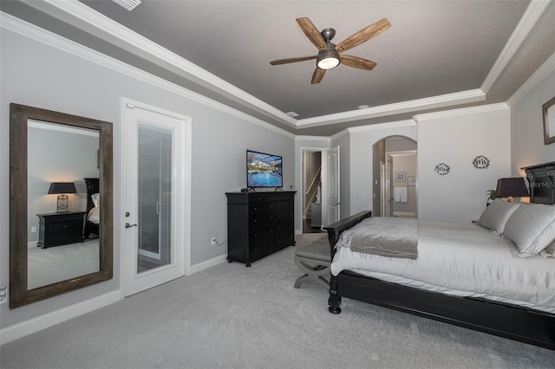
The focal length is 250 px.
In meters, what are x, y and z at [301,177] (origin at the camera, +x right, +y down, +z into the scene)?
(0.62, -0.19, 6.42)

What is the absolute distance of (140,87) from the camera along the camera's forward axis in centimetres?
290

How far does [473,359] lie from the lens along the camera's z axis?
5.81 ft

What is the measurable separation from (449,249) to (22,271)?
3.45 metres

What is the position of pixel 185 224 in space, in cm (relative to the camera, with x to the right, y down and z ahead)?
(-130, 57, 346)

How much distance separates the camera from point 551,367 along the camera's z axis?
169 cm

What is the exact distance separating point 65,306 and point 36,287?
33 centimetres

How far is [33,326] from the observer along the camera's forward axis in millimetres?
2070

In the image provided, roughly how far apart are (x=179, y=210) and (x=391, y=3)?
10.7 ft

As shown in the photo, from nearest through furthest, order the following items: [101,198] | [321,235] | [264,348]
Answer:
[264,348], [101,198], [321,235]

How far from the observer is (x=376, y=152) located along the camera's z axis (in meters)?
5.83

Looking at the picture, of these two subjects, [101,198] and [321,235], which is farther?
[321,235]

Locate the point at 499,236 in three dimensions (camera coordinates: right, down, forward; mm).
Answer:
(2041, 475, 2273)

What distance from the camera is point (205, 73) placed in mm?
3182

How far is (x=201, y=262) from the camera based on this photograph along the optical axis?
144 inches

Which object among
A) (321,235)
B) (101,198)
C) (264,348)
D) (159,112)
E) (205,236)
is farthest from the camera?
(321,235)

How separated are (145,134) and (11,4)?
56.3 inches

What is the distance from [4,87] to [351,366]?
334 centimetres

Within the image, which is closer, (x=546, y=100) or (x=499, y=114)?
(x=546, y=100)

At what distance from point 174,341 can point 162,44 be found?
9.28 ft

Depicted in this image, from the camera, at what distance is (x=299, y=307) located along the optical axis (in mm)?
2529

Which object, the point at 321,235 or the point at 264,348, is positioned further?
the point at 321,235

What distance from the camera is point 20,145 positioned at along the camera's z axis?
6.54 feet
